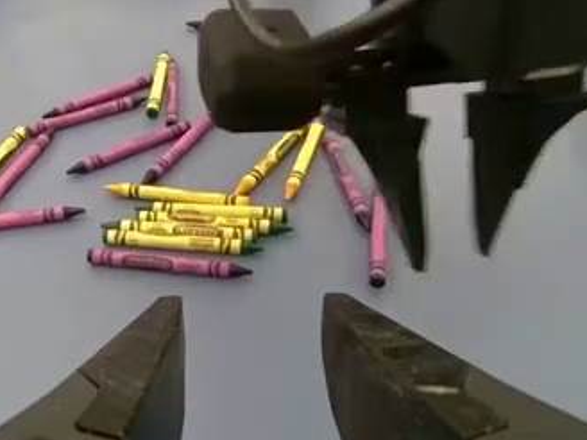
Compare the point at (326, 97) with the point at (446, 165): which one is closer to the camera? The point at (326, 97)
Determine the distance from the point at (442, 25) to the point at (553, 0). About 3.6cm
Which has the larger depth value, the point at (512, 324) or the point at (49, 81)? The point at (49, 81)
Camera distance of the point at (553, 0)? About 16.9cm
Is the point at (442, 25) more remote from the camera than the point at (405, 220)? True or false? False
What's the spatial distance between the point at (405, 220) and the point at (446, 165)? About 15.9cm
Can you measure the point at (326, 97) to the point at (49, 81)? About 31.8cm
